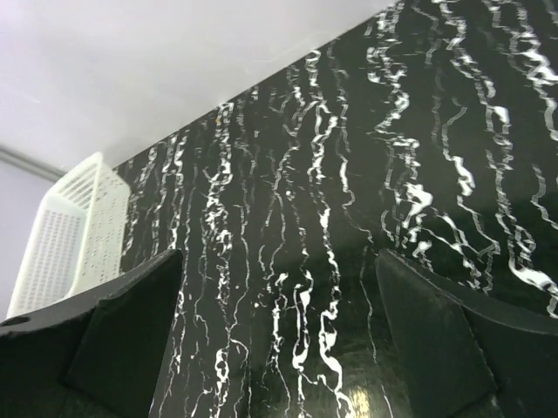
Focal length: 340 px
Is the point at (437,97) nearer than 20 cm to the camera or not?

no

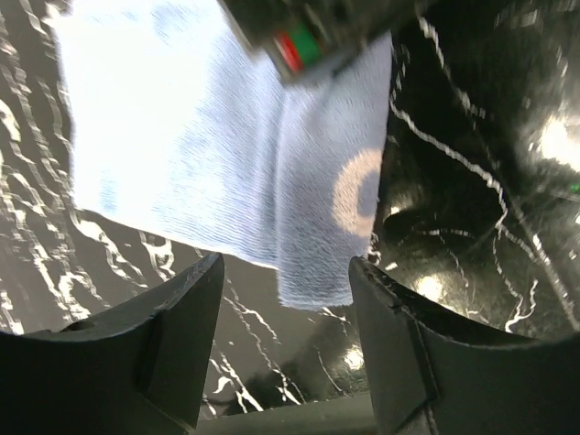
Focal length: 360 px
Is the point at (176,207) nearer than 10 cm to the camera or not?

no

